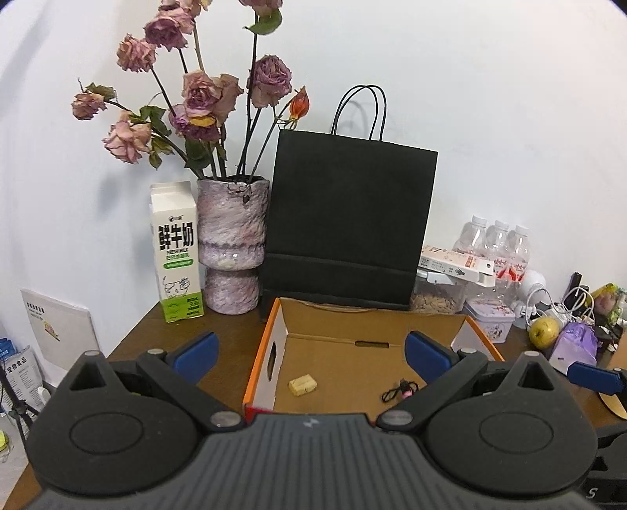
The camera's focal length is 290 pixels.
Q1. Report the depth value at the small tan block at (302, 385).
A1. About 0.358 metres from the camera.

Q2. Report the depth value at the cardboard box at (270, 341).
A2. About 0.362 metres from the camera.

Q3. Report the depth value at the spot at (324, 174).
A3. About 0.438 metres from the camera.

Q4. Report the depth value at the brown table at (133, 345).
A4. About 0.391 metres from the camera.

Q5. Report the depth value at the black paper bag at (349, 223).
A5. About 0.457 metres from the camera.

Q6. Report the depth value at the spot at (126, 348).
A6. About 0.377 metres from the camera.

